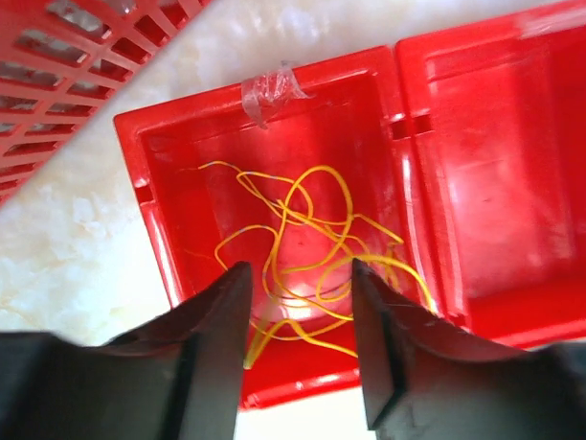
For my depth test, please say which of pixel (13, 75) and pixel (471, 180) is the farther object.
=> pixel (471, 180)
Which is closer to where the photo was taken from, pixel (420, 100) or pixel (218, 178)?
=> pixel (420, 100)
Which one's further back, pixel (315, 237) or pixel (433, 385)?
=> pixel (315, 237)
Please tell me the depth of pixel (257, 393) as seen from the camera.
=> around 21.3 cm
